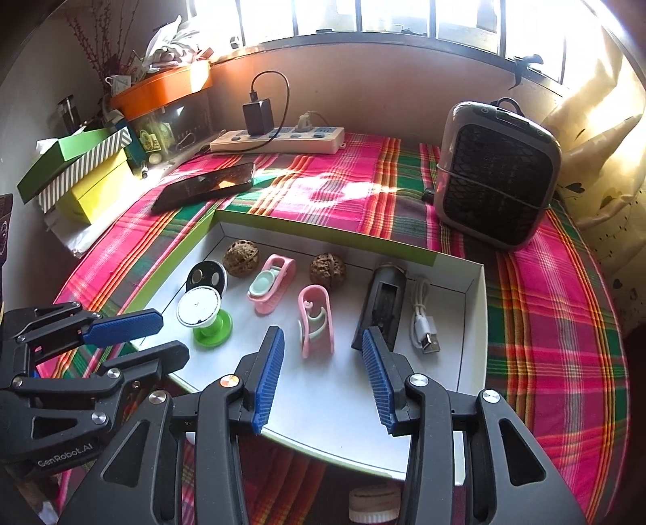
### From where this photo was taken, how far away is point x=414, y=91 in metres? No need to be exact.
0.35 m

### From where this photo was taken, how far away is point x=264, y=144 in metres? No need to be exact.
0.38 m

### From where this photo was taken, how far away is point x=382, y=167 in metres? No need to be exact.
0.33 m

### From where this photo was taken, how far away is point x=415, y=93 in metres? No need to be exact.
0.36 m

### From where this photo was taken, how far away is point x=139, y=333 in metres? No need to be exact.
0.13 m

